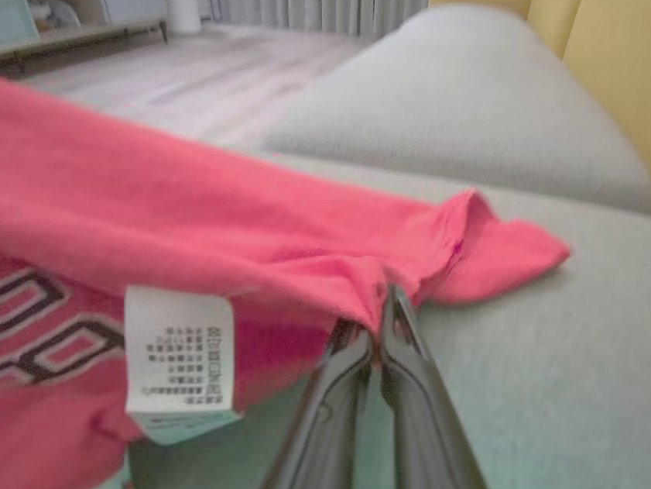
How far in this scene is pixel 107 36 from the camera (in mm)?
2868

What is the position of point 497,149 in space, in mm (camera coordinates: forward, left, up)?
(473, -219, 121)

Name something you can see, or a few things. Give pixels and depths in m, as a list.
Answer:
- care label (179, 353): 0.095 m

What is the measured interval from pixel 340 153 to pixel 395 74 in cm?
30.1

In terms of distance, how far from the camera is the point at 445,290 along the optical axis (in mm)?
189

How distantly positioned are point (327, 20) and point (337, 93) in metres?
3.272

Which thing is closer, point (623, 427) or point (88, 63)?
point (623, 427)

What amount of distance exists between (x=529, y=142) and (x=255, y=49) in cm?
262.1

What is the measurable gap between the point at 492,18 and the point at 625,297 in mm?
1812

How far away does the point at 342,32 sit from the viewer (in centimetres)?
343.1

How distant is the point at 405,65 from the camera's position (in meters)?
0.769

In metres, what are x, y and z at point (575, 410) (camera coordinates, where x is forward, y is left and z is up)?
(0.142, -0.103, -0.068)

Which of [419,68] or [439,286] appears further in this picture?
[419,68]

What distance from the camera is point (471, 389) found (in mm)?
151

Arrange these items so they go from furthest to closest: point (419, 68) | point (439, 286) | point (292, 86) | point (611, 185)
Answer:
point (292, 86) → point (419, 68) → point (611, 185) → point (439, 286)

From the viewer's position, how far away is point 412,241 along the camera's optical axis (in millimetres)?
213

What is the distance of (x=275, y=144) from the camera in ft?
1.780

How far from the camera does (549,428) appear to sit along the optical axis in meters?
0.137
